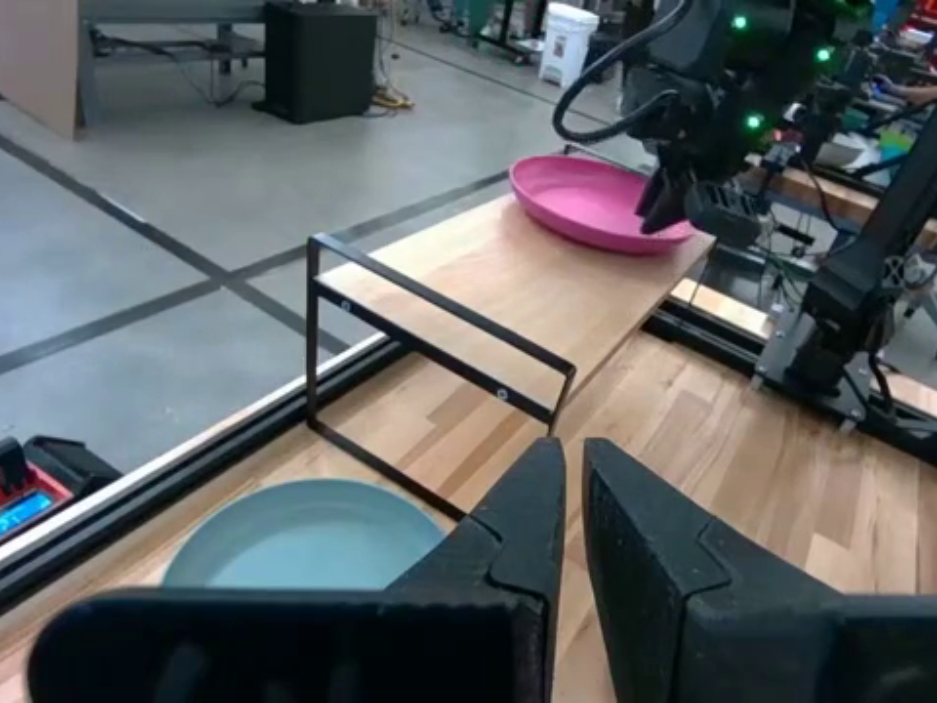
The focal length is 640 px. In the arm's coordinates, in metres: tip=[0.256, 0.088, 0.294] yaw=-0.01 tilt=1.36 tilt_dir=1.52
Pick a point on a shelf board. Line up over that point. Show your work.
Shelf board: at (481, 276)
Going straight down, the gripper lands: below the picture
Gap right in the picture: about -0.014 m
Gap up in the picture: about 0.371 m
Picture right, in the arm's axes = (cos(yaw), sin(yaw)) = (cos(-0.01), sin(-0.01)) = (1.000, -0.010)
Picture up, in the arm's axes = (-sin(yaw), cos(yaw)) = (0.010, 1.000)
Move = gap right * picture right + gap up * picture up = -0.014 * (1.000, -0.010) + 0.371 * (0.010, 1.000) = (-0.010, 0.371) m
New position = tip + move = (0.256, 0.088) + (-0.010, 0.371) = (0.246, 0.459) m
Length of the move = sqrt((-0.010)^2 + 0.371^2) = 0.371 m
Lined up before the move (within 0.02 m)? 0.371 >= 0.02, so no
